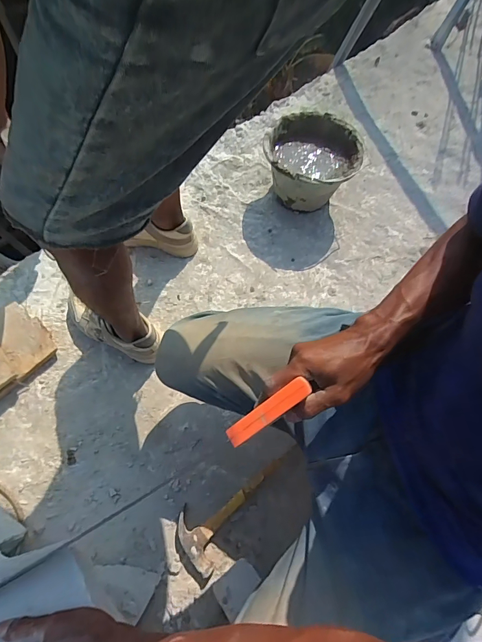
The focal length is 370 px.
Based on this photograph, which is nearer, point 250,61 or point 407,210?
point 250,61

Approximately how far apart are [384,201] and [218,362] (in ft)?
2.521

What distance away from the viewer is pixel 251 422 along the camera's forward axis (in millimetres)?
417

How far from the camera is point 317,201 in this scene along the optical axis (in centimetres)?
98.1

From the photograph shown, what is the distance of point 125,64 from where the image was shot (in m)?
0.228

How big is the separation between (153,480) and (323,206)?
813mm

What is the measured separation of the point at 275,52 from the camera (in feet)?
0.844

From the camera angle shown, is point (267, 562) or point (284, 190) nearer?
point (267, 562)

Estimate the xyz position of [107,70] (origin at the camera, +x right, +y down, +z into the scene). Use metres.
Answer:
(-0.084, -0.159, 0.233)

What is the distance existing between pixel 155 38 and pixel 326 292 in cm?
78.1

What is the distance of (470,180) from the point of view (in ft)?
3.505

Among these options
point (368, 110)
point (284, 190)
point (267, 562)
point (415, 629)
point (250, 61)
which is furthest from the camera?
point (368, 110)

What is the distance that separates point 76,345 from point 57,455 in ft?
0.785

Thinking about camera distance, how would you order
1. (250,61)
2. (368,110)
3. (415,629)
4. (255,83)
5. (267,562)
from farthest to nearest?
(368,110) > (267,562) > (415,629) > (255,83) > (250,61)

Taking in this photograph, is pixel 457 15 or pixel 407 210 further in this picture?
pixel 457 15

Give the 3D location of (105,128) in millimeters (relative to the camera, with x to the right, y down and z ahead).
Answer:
(-102, -145, 277)

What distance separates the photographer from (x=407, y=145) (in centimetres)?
113.3

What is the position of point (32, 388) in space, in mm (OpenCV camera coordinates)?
(-451, 147, 798)

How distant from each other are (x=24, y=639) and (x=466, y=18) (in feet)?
6.642

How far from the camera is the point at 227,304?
0.908 metres

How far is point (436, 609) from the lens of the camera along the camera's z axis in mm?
425

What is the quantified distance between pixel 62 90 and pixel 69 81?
0.036ft

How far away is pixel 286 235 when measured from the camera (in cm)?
99.9
